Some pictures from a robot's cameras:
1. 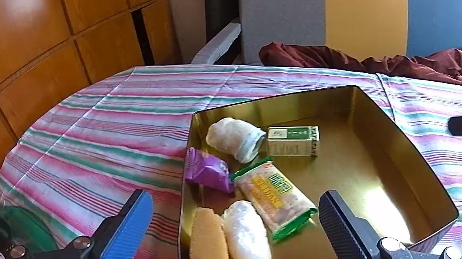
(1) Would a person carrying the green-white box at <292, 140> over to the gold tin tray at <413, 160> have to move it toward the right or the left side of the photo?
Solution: right
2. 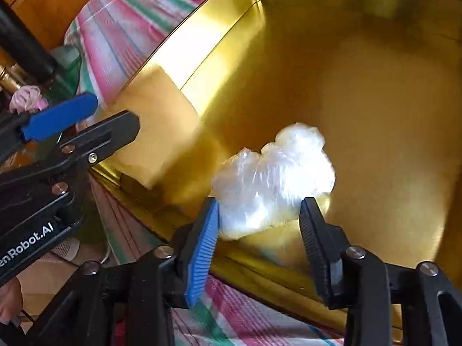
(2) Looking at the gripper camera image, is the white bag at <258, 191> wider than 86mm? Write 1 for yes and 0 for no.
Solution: 0
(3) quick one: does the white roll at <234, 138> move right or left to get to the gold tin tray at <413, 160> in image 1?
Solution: right
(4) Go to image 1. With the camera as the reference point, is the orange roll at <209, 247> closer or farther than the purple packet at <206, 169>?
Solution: closer
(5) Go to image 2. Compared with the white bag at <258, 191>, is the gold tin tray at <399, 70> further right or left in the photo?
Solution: right
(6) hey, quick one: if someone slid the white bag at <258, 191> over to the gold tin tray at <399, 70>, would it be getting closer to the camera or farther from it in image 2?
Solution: farther
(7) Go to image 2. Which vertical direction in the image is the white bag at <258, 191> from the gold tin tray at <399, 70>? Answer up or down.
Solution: down
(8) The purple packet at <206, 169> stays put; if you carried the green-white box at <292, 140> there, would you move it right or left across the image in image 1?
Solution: left
